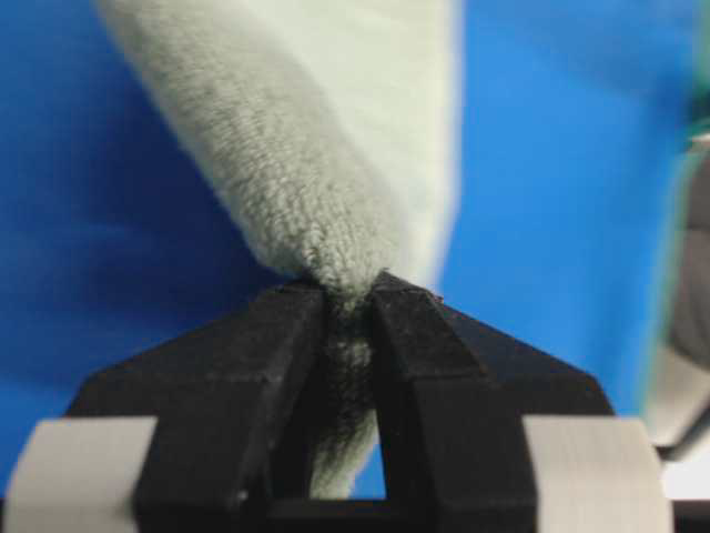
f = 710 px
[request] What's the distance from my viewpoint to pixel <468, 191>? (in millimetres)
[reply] The depth is 365 millimetres.
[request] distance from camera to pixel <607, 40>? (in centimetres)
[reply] Depth: 39.6 centimetres.
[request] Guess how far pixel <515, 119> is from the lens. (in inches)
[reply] It's about 14.8 inches away.
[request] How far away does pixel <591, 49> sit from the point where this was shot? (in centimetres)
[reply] It's 39.2 centimetres away.
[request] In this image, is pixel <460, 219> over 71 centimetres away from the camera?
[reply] no
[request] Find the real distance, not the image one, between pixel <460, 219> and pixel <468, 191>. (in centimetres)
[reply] The distance is about 1.5 centimetres.
